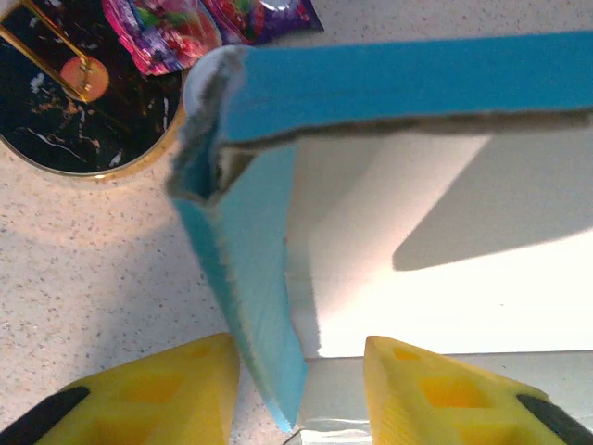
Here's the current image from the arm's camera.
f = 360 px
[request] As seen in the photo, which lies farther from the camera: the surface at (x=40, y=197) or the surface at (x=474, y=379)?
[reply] The surface at (x=40, y=197).
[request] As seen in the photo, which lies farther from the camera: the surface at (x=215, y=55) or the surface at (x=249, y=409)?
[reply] The surface at (x=249, y=409).
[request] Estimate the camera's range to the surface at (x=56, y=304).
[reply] 291 millimeters.
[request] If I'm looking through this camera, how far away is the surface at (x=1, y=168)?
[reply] 290 millimeters.
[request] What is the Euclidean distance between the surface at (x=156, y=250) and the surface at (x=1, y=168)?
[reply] 141 millimeters.
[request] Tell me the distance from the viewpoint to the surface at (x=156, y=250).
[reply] 300 millimeters.
